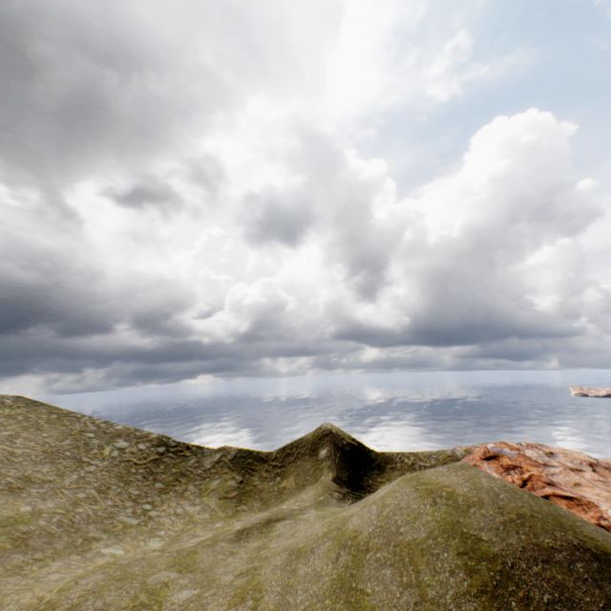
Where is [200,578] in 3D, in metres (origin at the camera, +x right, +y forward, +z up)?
(-3.67, 10.72, -9.56)

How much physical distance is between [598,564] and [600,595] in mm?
820

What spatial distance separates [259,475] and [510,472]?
67.0ft

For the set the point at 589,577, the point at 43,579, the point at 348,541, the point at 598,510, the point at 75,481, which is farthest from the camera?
the point at 75,481

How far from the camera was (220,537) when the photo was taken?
51.2 feet

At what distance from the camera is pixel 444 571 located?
23.6 feet

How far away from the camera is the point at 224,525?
1927 cm

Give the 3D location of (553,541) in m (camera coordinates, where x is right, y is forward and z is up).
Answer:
(5.94, 7.32, -5.66)

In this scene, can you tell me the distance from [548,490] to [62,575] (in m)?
24.6

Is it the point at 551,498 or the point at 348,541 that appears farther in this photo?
the point at 551,498

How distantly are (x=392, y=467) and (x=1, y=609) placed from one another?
26.2m

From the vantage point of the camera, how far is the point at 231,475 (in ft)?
87.4

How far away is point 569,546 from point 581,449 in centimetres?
9937

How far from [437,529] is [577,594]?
9.28 ft

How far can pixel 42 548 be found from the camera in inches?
535

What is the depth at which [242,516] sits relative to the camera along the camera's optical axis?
69.7ft

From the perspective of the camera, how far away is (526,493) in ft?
31.1

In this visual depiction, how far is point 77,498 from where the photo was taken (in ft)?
63.4

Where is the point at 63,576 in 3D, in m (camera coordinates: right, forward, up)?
(-9.05, 11.42, -10.12)

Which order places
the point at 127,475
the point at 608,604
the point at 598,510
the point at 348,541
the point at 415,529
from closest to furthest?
the point at 608,604 → the point at 415,529 → the point at 348,541 → the point at 598,510 → the point at 127,475

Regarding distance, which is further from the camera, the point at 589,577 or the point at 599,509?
the point at 599,509

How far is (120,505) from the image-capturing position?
20766 mm

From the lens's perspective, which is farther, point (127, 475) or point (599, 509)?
point (127, 475)
